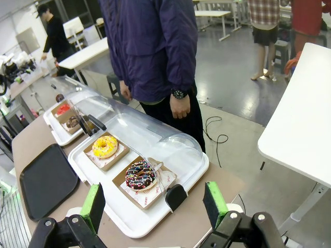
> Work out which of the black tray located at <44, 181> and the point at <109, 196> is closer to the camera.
The point at <109, 196>.
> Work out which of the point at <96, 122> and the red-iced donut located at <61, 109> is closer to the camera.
The point at <96, 122>.
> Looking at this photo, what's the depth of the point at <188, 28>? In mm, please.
590 millimeters.
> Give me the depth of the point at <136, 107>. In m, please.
2.442 meters.
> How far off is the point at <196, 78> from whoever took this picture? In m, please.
2.723 meters.
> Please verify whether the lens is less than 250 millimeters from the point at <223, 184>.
No.
